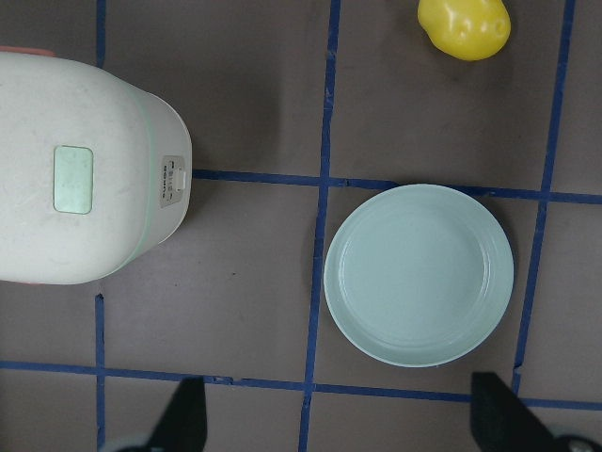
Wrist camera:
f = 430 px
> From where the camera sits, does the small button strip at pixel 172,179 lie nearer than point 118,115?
nope
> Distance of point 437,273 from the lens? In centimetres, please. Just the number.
49
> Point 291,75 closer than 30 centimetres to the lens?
nope
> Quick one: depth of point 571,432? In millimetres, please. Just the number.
516
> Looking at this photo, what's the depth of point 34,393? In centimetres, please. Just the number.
53
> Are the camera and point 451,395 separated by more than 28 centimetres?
yep
